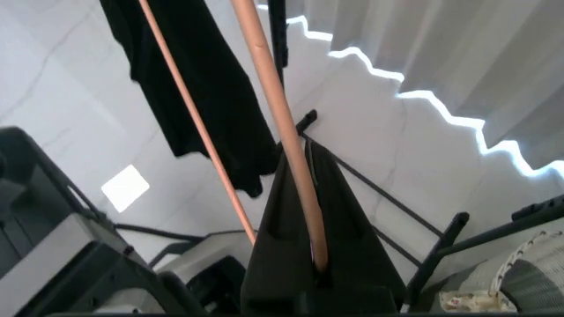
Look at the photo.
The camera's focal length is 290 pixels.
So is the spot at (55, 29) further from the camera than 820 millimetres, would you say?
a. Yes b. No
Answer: a. Yes
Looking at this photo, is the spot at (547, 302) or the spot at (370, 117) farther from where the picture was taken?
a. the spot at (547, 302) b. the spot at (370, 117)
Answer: b. the spot at (370, 117)
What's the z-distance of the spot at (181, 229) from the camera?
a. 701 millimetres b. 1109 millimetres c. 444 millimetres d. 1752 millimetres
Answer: b. 1109 millimetres
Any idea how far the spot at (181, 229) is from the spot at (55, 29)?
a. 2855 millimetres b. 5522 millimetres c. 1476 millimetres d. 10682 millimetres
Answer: c. 1476 millimetres
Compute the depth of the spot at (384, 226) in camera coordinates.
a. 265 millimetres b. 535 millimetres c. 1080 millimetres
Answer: c. 1080 millimetres
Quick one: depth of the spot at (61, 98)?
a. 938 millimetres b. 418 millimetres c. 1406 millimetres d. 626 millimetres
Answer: c. 1406 millimetres
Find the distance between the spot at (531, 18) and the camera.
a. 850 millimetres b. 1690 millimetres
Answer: a. 850 millimetres
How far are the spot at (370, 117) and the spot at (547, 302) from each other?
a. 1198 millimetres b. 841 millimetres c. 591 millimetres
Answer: b. 841 millimetres
